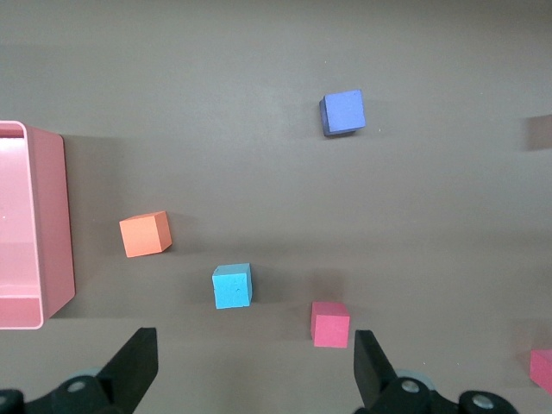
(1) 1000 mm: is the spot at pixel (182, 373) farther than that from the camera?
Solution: No
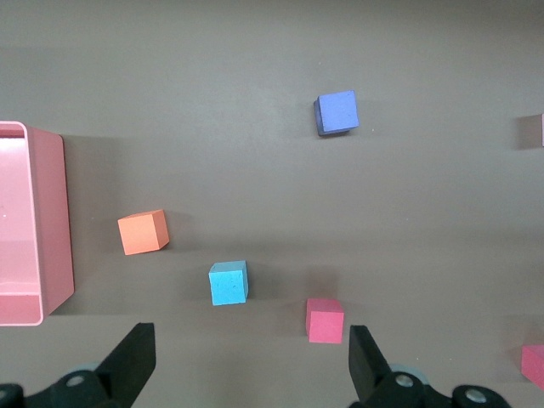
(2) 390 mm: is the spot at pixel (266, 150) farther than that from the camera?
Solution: Yes
